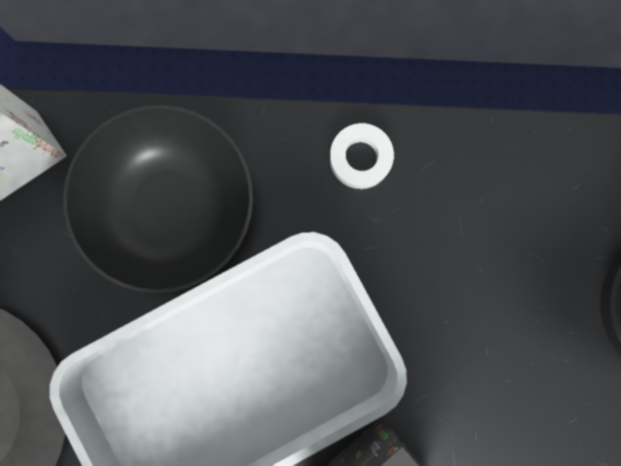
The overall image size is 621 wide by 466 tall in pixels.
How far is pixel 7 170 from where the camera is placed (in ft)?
2.527

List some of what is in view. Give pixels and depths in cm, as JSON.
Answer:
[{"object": "bowl", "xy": [157, 199], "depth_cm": 83.2}]

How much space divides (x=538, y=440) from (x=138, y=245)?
16.61 inches

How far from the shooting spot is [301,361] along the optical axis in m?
0.823

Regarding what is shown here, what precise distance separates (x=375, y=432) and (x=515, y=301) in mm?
188

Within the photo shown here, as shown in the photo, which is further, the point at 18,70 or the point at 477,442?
the point at 18,70

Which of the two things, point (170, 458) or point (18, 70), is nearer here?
point (170, 458)

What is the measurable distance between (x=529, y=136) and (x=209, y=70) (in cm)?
97.2

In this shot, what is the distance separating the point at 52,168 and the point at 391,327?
0.360 m

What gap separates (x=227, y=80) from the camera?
1.698 meters

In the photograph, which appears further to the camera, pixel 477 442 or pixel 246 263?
pixel 477 442

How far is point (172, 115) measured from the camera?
2.609ft

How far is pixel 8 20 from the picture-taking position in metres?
1.575

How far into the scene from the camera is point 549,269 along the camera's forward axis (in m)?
0.837

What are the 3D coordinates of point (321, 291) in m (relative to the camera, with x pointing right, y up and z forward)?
(0.011, -0.056, 0.828)

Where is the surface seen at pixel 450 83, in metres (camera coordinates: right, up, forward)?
(0.275, 0.292, 1.704)

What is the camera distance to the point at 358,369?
0.823m

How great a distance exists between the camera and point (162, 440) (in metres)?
0.814
